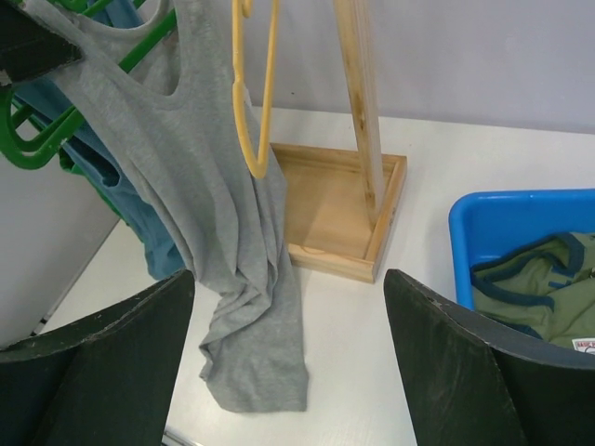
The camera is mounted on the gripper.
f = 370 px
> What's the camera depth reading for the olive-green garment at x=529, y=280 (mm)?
520 mm.
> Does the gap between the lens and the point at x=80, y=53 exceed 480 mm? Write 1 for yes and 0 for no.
0
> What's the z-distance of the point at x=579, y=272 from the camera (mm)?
496 mm.
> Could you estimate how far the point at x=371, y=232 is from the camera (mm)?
647 mm.
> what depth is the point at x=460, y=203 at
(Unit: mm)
498 mm.
